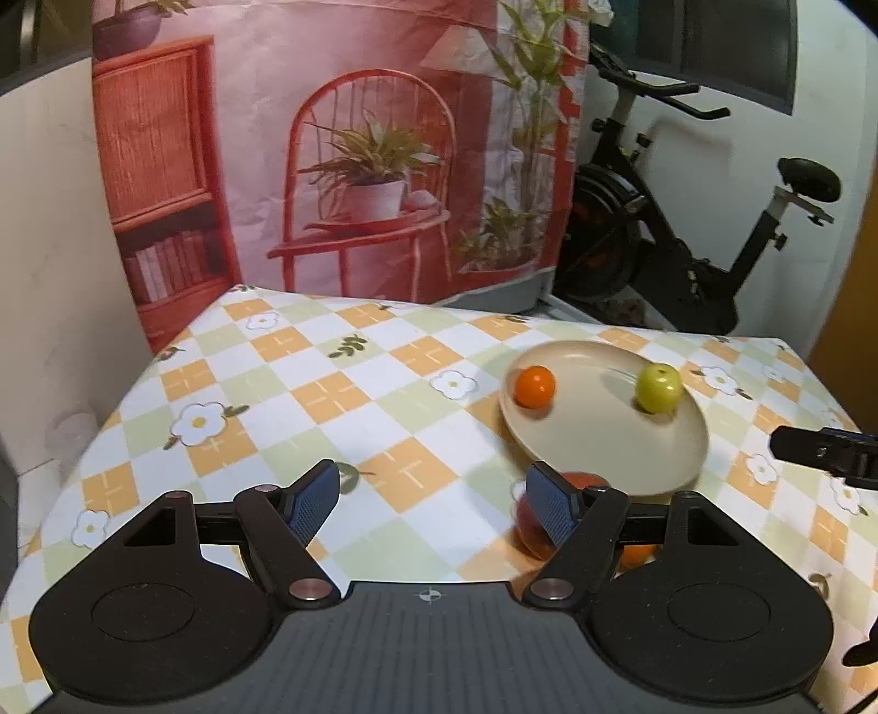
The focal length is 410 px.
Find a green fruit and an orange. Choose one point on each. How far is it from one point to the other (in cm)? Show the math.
Green fruit: pixel (659, 385), depth ≈ 33.6 cm
Orange: pixel (535, 385), depth ≈ 34.1 cm
Offset in the image plane ≈ 12.2 cm
Depth offset = 34.1 - 33.6 = 0.5 cm
Straight-line distance = √(offset in the image plane² + depth offset²) = √(12.2² + 0.5²) = 12.2 cm
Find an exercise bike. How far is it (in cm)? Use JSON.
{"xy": [604, 249], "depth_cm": 127.2}
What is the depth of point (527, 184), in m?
1.075
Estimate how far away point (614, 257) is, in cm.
126.0
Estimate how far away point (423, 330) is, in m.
0.464
